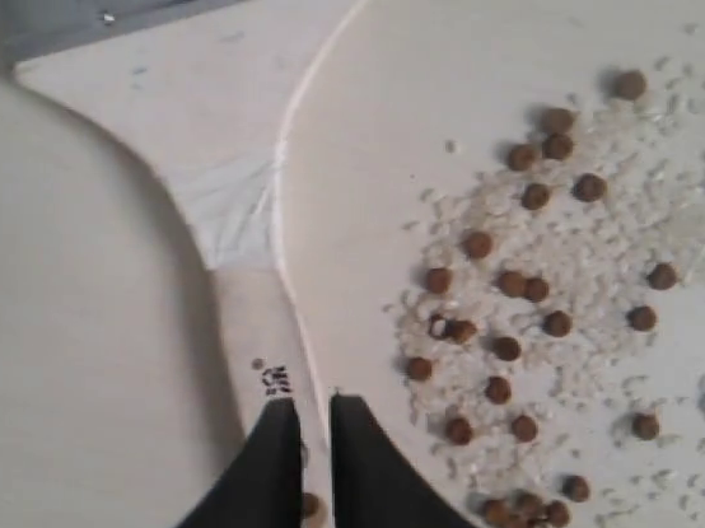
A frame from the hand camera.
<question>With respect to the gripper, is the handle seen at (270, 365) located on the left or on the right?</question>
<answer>Left.</answer>
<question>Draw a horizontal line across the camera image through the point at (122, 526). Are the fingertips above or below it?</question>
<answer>Above.</answer>
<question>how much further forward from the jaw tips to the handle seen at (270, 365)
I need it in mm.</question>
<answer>66 mm.</answer>
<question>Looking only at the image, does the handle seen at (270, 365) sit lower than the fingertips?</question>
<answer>No.</answer>
